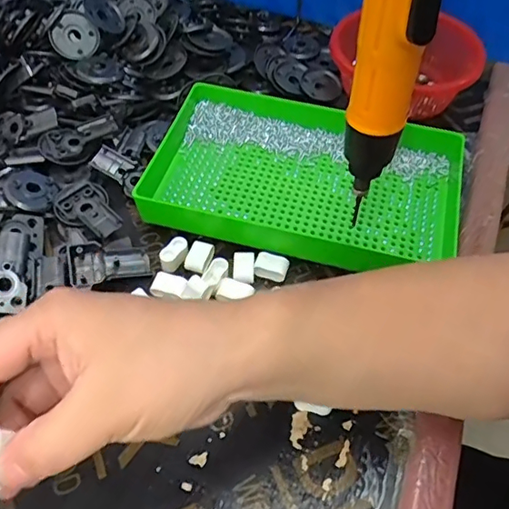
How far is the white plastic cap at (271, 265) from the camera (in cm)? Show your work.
Endpoints: (254, 262), (287, 272)
Physical size: about 2.7 cm
Size in the image = sqrt((287 - 254)^2 + (272 - 262)^2) = 34 px
Focal length: about 520 px
Distance from the camera = focal length * physical size / size in the image = 520 * 2.7 / 34 = 41.3 cm
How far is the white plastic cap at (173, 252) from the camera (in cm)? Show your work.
Endpoints: (186, 240), (161, 268)
Physical size: about 3.0 cm
Size in the image = sqrt((186 - 161)^2 + (268 - 240)^2) = 38 px
Distance from the camera = focal length * physical size / size in the image = 520 * 3.0 / 38 = 41.1 cm
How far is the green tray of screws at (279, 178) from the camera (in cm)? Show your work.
Endpoints: (143, 171), (459, 233)
Physical size: about 27.0 cm
Size in the image = sqrt((459 - 143)^2 + (233 - 171)^2) = 322 px
Distance from the camera = focal length * physical size / size in the image = 520 * 27.0 / 322 = 43.6 cm
